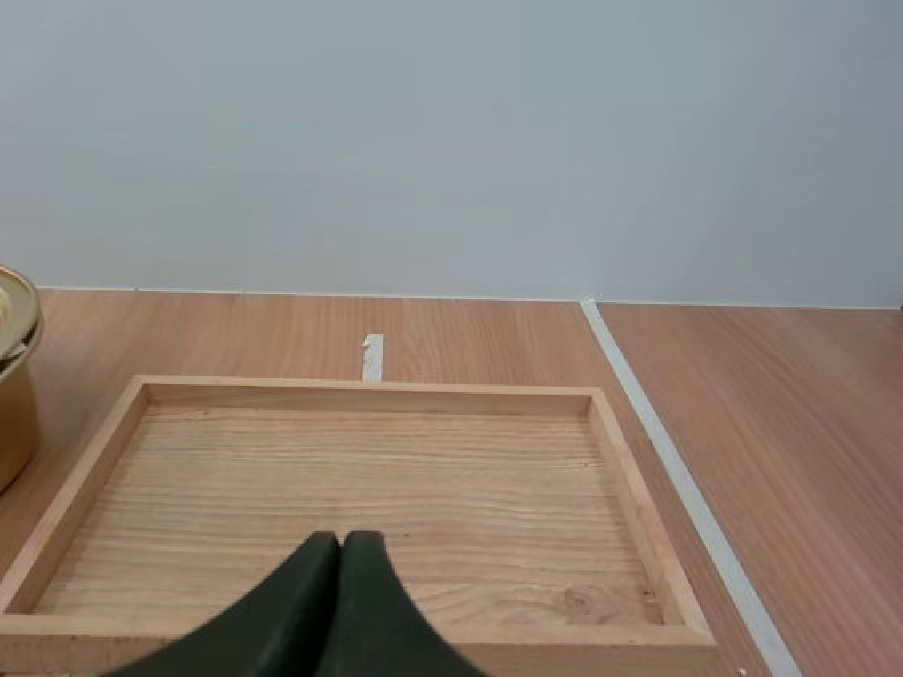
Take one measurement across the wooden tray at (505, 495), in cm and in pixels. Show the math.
Real size: about 26.0 cm
Edges: (41, 523), (665, 534)
Apparent size = sqrt((665 - 41)^2 + (534 - 523)^2) = 624 px
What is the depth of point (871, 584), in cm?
27.4
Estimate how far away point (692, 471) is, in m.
0.331
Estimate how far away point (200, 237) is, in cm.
45.1
